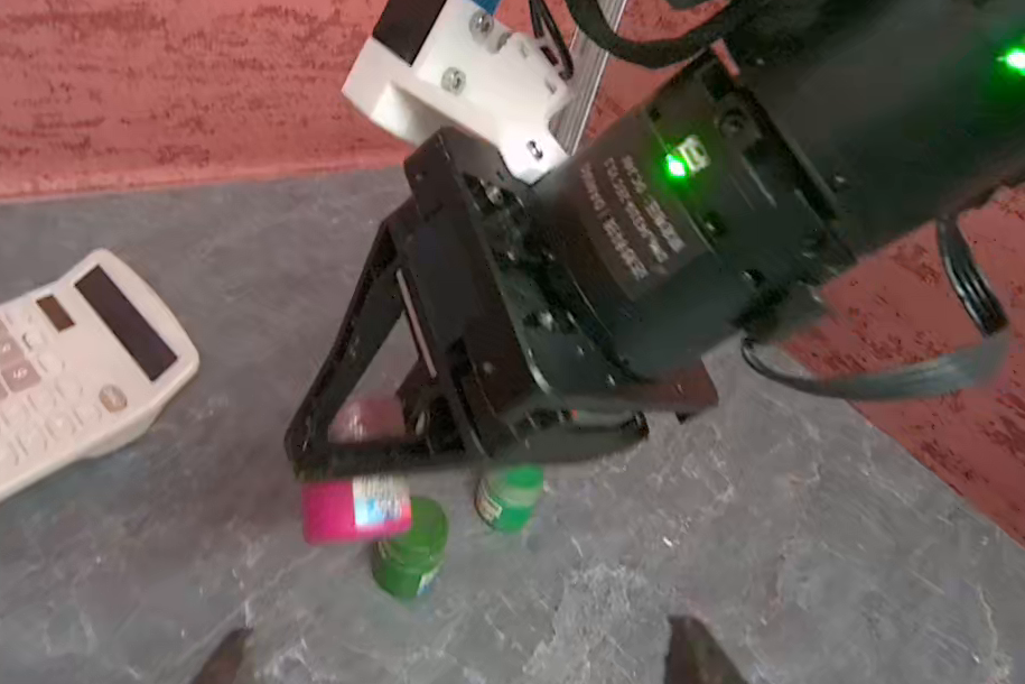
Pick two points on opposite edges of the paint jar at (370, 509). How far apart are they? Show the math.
Real size ≈ 3.1 cm
Edges: (303, 514), (411, 507)
Apparent size = sqrt((411 - 303)^2 + (514 - 507)^2) = 108 px
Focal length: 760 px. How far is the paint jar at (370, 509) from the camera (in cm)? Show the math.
Distance = focal length * real size / apparent size = 760 * 3.1 / 108 = 21.8 cm
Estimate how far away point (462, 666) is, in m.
0.371
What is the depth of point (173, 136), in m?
0.651
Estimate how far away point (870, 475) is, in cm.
57.5
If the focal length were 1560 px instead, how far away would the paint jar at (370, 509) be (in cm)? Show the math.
Distance = focal length * real size / apparent size = 1560 * 3.1 / 108 = 44.8 cm
